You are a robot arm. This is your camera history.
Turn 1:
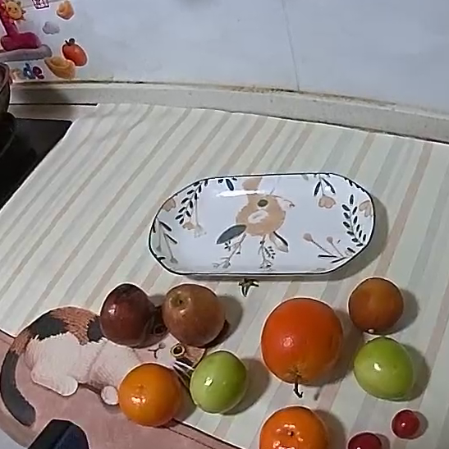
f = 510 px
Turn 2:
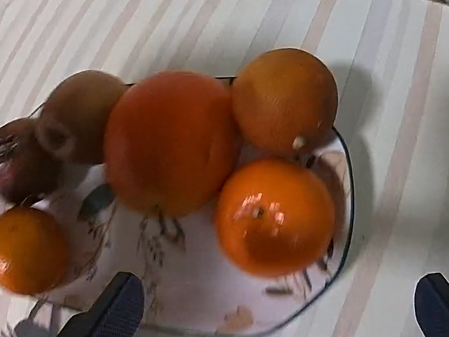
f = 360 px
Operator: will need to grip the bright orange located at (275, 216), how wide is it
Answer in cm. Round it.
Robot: Side to side, the width of the bright orange located at (275, 216) is about 6 centimetres.
